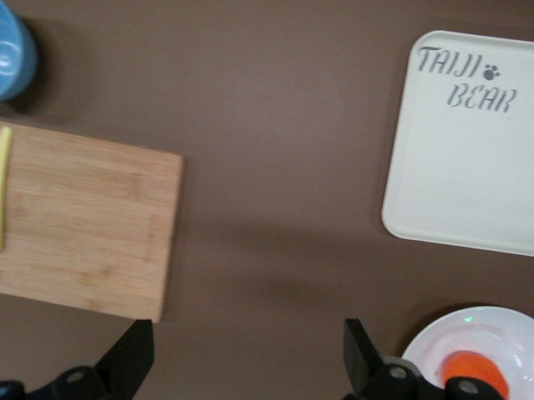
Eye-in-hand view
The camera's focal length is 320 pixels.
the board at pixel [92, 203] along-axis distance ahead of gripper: 27 centimeters
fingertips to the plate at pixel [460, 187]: 26 centimeters right, 6 centimeters up, 26 centimeters forward
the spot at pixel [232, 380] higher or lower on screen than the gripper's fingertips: lower
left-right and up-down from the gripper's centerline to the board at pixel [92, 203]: 23 centimeters left, 4 centimeters up
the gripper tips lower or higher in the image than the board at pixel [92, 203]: lower
